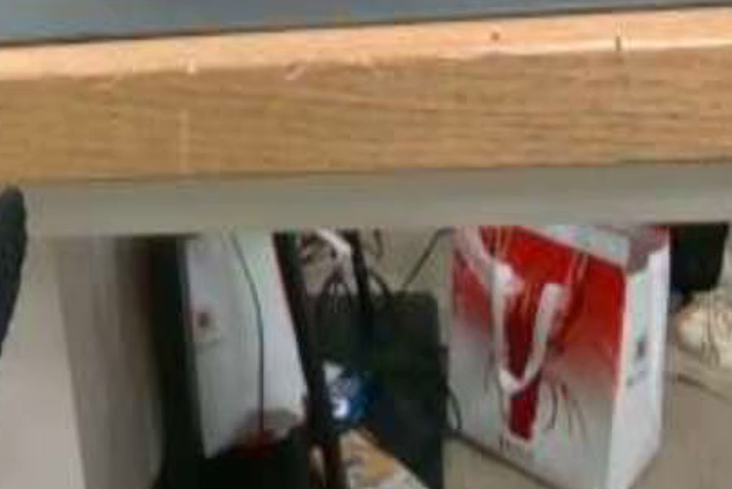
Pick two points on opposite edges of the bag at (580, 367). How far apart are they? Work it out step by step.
Actual size ~ 31.8 cm
Endpoints: (449, 361), (663, 372)
Size in pixels = sqrt((663 - 449)**2 + (372 - 361)**2) = 214 px
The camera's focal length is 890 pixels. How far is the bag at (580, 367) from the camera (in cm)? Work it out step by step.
Distance from the camera = focal length * actual size / size in pixels = 890 * 31.8 / 214 = 132.3 cm
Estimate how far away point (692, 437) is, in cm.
139.4
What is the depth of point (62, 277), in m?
1.008
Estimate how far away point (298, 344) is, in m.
1.151
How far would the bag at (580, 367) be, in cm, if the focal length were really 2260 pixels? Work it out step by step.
Distance from the camera = focal length * actual size / size in pixels = 2260 * 31.8 / 214 = 335.8 cm
